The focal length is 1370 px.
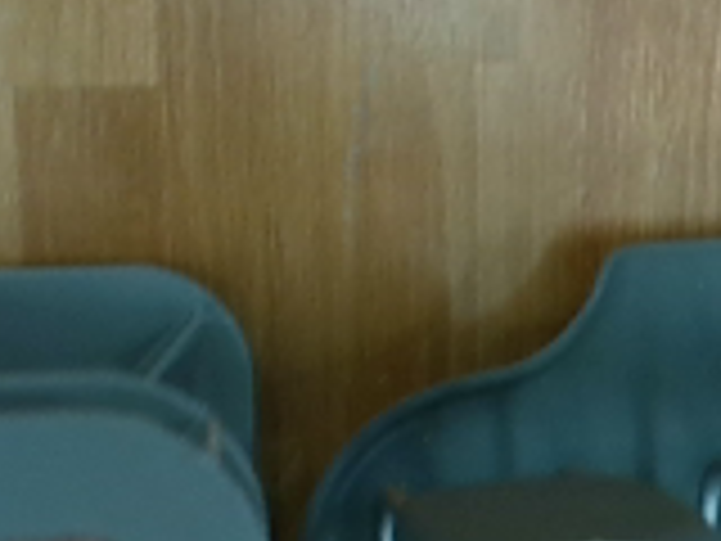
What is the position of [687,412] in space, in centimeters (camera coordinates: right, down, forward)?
(6.7, 2.9, 28.0)

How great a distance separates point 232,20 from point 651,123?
0.090 metres

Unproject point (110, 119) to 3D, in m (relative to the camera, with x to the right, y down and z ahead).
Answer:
(-0.049, -0.030, 0.281)

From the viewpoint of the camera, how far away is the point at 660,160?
0.962 feet

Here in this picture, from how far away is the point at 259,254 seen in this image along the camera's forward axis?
28.8cm

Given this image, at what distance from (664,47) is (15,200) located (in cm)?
13.7

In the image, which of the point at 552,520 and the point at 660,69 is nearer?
the point at 552,520

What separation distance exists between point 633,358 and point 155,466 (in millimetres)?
133

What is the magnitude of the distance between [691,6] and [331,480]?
12.5cm

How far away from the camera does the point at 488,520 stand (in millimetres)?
185

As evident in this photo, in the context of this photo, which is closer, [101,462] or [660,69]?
[101,462]

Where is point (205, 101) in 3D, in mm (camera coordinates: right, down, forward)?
(-31, -34, 282)

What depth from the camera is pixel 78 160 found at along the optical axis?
0.281 metres

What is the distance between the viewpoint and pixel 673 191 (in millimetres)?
295

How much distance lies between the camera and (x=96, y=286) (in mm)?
273

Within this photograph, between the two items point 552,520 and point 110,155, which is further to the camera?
point 110,155

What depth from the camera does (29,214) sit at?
0.925 ft

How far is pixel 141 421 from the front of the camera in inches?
6.68

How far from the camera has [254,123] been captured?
28.4cm

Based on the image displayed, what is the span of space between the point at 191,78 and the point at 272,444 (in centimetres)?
7.8

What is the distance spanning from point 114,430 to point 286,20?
0.434ft
